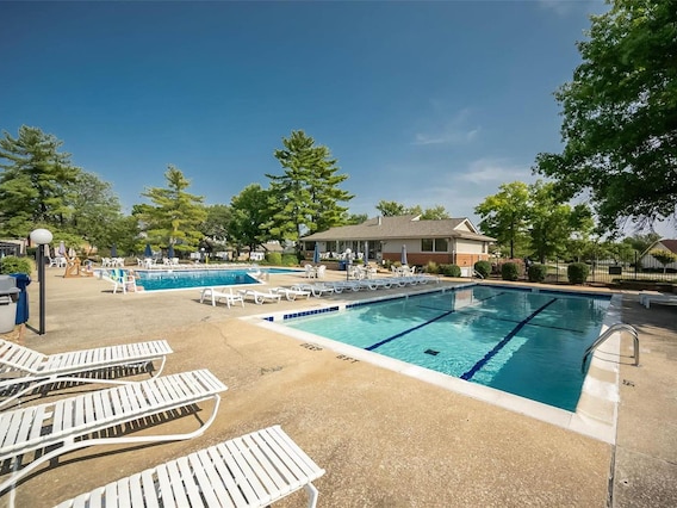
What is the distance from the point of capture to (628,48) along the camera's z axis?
931 centimetres

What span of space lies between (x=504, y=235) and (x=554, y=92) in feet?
67.8

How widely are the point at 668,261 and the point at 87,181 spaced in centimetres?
7911

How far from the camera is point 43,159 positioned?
29.0m

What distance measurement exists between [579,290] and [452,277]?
810cm

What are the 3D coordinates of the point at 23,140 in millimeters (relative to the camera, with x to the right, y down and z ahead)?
(-29109, -10495, 27922)

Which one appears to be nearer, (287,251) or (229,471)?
(229,471)

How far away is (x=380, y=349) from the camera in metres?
7.81

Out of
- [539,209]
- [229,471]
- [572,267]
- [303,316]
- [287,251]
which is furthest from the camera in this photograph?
[287,251]

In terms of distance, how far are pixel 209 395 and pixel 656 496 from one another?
391 cm

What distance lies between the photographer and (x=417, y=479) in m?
2.53

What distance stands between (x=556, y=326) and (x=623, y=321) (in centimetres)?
171

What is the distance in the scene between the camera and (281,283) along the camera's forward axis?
1768 centimetres

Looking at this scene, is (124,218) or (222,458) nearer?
(222,458)

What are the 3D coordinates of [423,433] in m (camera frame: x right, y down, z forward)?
(0.88, 1.86, 3.20)

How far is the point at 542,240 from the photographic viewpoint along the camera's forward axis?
30876 millimetres

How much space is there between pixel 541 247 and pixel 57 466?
36405 mm

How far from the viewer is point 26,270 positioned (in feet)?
52.5

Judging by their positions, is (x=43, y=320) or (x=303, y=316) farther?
(x=303, y=316)

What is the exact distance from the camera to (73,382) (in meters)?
4.29

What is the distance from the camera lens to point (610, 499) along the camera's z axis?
236cm

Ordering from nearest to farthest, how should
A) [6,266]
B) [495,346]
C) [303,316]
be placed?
[495,346] < [303,316] < [6,266]

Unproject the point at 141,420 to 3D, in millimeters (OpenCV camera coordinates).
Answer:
(-2217, 1866, 3418)
